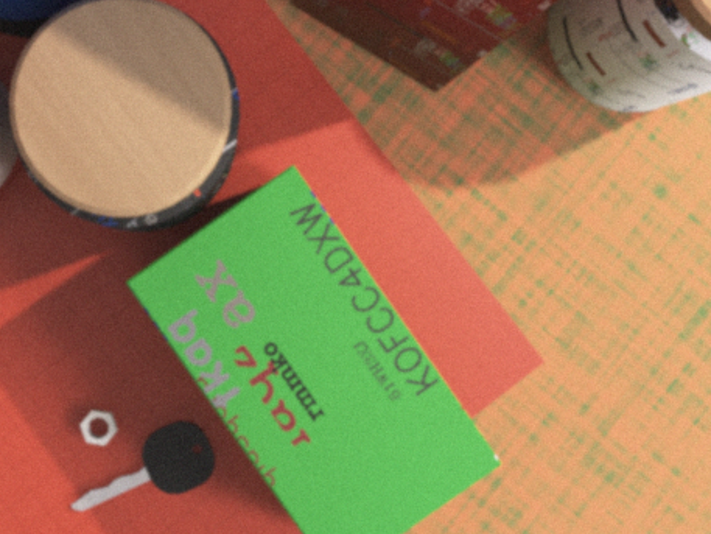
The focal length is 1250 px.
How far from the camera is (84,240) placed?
0.494 m

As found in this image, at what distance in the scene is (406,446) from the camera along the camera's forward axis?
43.1cm

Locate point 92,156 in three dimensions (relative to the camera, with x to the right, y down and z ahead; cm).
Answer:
(-8.3, -3.5, 38.9)

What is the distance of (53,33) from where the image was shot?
0.388 m

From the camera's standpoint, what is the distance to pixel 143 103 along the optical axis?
39.1cm

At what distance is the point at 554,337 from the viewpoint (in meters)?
0.515

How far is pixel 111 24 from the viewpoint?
39.0 centimetres

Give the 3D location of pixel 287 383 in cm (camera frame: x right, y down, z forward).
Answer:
(-2.3, 4.0, 42.6)

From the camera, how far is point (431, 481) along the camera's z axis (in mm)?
432

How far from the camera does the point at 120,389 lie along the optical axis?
0.496m

